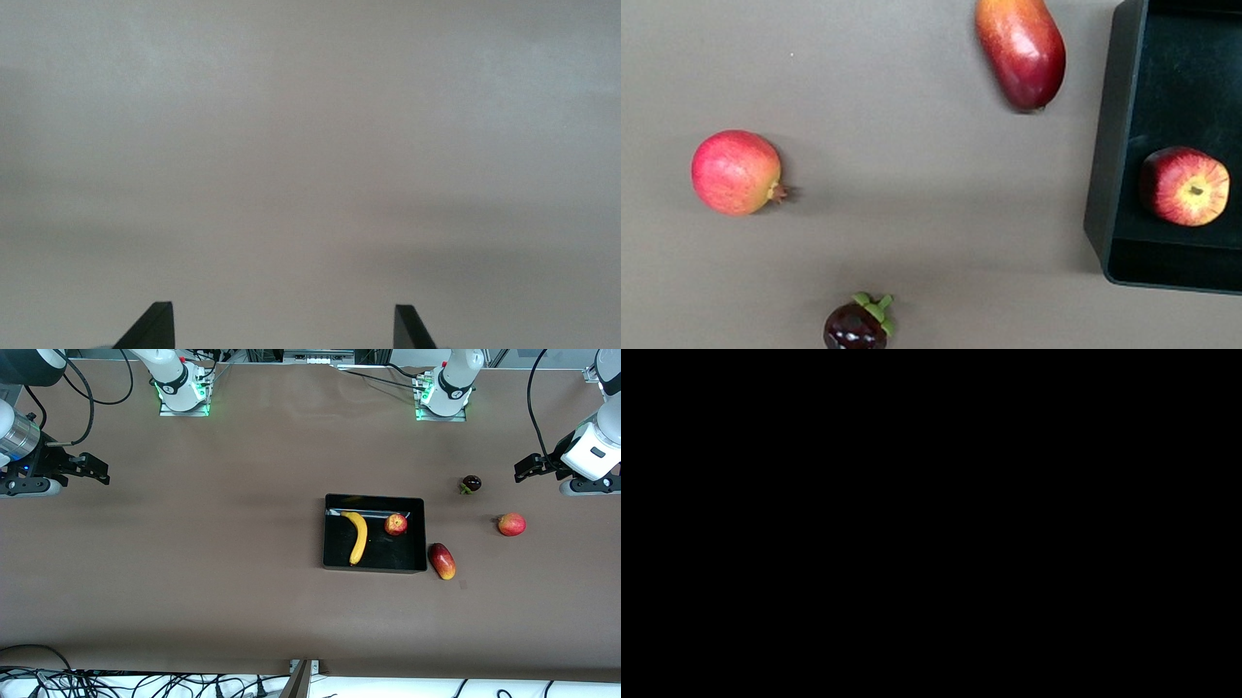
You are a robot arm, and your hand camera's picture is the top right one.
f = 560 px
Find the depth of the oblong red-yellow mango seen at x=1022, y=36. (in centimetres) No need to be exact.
46 centimetres.
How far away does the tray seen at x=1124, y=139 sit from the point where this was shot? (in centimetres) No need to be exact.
42 centimetres.
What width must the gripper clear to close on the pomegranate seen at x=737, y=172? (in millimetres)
78 millimetres.
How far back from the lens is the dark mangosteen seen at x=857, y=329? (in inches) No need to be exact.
20 inches.
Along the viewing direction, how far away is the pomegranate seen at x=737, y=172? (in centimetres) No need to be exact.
48 centimetres.
